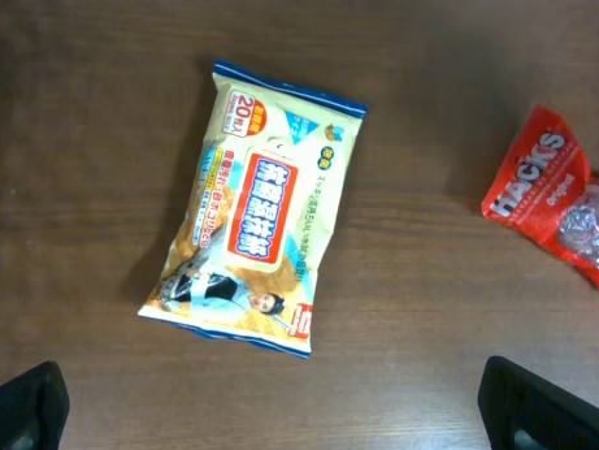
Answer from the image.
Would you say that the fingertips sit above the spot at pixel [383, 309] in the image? no
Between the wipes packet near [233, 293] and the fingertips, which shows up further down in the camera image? the fingertips
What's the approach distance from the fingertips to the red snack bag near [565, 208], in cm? about 27.7 cm
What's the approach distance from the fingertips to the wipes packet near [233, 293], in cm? about 19.8 cm
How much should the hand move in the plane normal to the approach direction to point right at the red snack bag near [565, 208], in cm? right by 26.0 cm, then down by 7.1 cm
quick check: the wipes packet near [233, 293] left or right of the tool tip left
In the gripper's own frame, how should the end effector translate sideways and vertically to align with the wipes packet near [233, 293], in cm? left by 3.2 cm, then down by 10.8 cm
